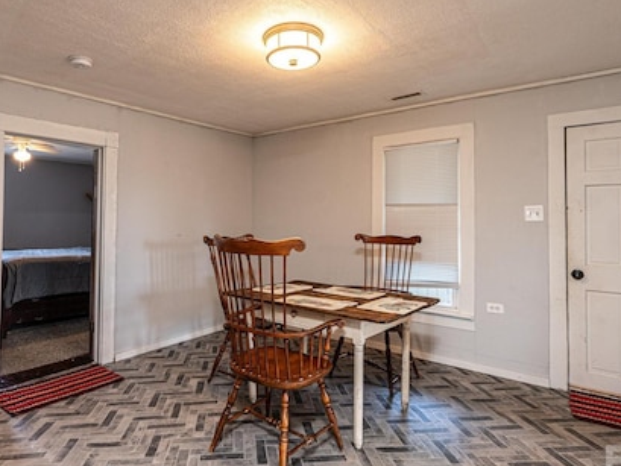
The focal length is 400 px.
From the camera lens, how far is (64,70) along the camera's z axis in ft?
8.95

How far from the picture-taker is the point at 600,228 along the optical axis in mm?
3201

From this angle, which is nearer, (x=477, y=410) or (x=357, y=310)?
(x=357, y=310)

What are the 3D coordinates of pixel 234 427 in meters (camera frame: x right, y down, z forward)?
(-0.49, 1.22, 2.59)

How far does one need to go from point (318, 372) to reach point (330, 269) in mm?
2261

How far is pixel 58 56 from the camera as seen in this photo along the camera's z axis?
2490 millimetres

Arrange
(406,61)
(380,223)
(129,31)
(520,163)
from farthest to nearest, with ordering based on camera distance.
(380,223) → (520,163) → (406,61) → (129,31)

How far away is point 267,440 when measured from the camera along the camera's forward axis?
2.45m

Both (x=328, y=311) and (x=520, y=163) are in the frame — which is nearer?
(x=328, y=311)

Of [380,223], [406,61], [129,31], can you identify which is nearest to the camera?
[129,31]

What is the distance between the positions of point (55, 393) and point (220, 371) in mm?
1251

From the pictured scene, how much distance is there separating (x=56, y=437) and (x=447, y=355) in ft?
10.2

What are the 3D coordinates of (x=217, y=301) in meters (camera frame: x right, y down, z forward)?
(-1.11, 0.80, 4.75)

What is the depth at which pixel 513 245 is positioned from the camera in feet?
11.5

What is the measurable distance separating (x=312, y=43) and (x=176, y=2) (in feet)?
2.48

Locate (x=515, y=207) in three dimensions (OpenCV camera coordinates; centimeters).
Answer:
(167, -22, 348)

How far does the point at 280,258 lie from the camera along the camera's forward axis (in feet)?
15.7

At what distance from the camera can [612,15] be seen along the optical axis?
2246 mm

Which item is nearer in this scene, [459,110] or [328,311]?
[328,311]

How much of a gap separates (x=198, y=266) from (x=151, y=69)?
2288mm

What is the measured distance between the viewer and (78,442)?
2328mm

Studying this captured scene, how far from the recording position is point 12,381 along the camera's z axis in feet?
10.0

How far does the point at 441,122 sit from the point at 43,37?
317 cm
